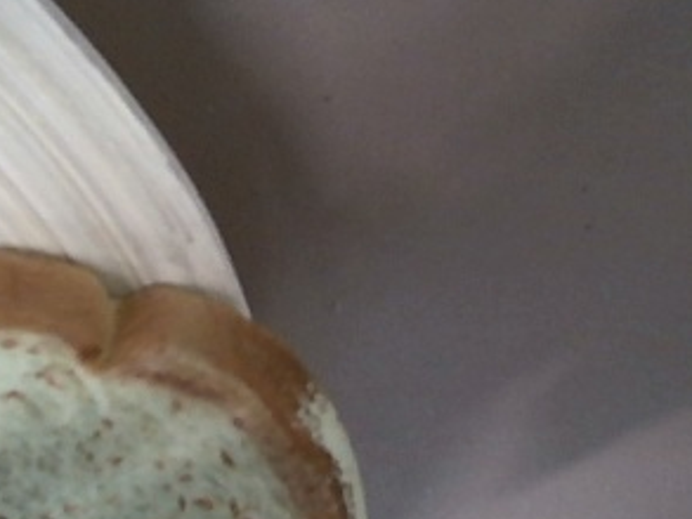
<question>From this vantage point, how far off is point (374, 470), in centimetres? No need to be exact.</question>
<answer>Around 18 centimetres.</answer>
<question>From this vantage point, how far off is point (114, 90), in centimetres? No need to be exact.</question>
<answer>It's about 12 centimetres away.</answer>
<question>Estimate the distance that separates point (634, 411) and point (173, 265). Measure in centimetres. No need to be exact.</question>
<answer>~10 centimetres</answer>
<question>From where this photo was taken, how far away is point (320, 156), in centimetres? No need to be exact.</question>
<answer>About 16 centimetres from the camera.</answer>
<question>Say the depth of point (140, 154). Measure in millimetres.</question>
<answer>About 122 millimetres.</answer>
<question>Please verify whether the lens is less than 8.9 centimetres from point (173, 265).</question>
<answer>Nope</answer>
